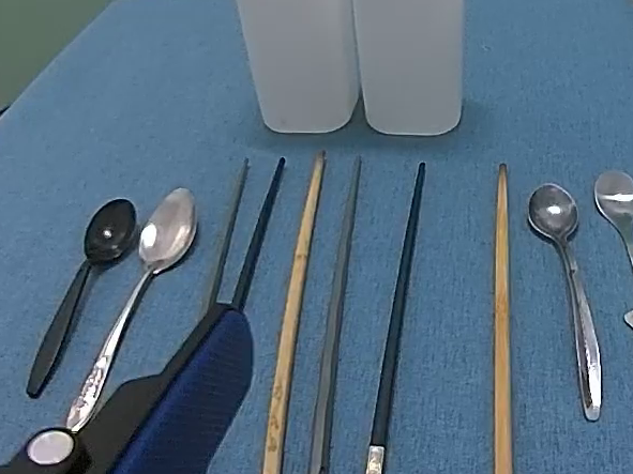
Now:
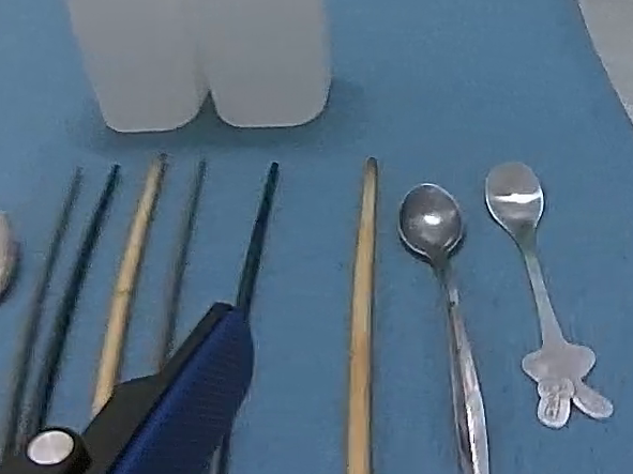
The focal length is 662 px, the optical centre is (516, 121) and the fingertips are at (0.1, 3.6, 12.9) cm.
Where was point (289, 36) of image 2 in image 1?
[435, 63]
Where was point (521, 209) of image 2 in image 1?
[623, 205]
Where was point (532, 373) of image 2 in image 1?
[632, 324]
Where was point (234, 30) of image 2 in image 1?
[390, 55]
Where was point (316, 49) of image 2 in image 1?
[456, 75]
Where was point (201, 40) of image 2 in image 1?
[362, 61]
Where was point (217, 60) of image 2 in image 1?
[374, 79]
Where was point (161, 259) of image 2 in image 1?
[330, 233]
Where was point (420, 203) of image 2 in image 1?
[544, 198]
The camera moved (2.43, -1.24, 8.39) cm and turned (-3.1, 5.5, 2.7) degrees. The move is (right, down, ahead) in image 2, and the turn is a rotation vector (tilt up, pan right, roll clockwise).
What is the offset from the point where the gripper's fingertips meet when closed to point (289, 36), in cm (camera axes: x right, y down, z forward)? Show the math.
Match in image 1: (435, 63)
Lens distortion: too large to triangulate
Depth by eye: about 31.5 cm
Right of the camera: about -11.3 cm
Down from the camera: about -4.3 cm
Offset = (right, down, depth) - fingertips = (-11.3, -4.3, 31.5) - (0.1, 3.6, 12.9) = (-11.4, -7.9, 18.6) cm
Between the fingers? no
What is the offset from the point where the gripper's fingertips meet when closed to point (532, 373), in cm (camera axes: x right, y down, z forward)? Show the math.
Match in image 1: (632, 324)
Lens distortion: large, but it has little effect on this depth
Without the rotation = (632, 324) rotated by (3.1, -5.5, -2.7) degrees = (574, 279)
Shift in y = 279 - 373 = -94 px
Pixels from centre = 279 - 121 = 158 px
Depth = (focal length * move down - pixels from centre * move ahead) / shift = (662 * (-1.24) - 158 * 8.39) / (-94) = (-820.88 - 1325.62) / (-94) = -2146.5 / (-94) = 22.8 cm
Right of the camera: about 0.6 cm
Down from the camera: about 9.2 cm
Offset = (right, down, depth) - fingertips = (0.6, 9.2, 22.8) - (0.1, 3.6, 12.9) = (0.5, 5.6, 9.9) cm
Between the fingers? no
